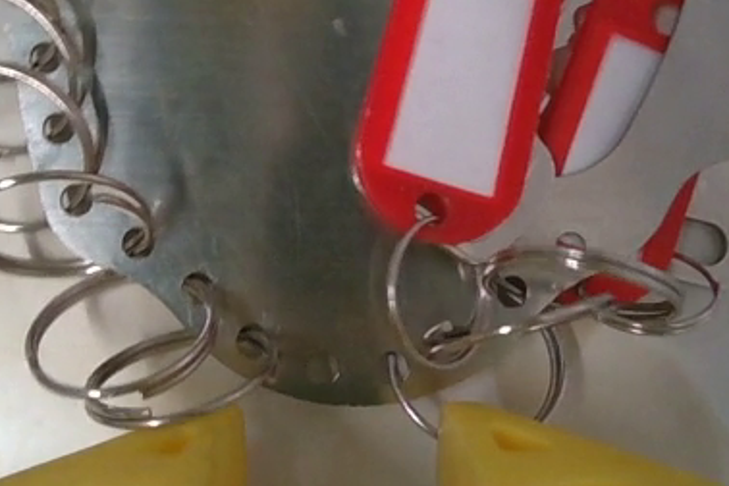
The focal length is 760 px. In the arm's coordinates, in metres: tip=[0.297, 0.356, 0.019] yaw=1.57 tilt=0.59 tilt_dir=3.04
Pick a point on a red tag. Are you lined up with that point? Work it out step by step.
Red tag: at (461, 70)
Spot straight below the gripper: (340, 427)
Error right in the picture ≈ 0.015 m
Error up in the picture ≈ 0.046 m
Picture right, in the arm's axes = (cos(yaw), sin(yaw)) = (cos(1.57), sin(1.57)) = (0.001, 1.000)
Picture up, in the arm's axes = (-sin(yaw), cos(yaw)) = (-1.000, 0.001)
Move = error right * picture right + error up * picture up = 0.015 * (0.001, 1.000) + 0.046 * (-1.000, 0.001) = (-0.046, 0.015) m
New position = tip + move = (0.297, 0.356) + (-0.046, 0.015) = (0.251, 0.371) m
Distance to move = sqrt((-0.046)^2 + 0.015^2) = 0.048 m
Lined up (within 0.02 m)? 0.048 >= 0.02, so no
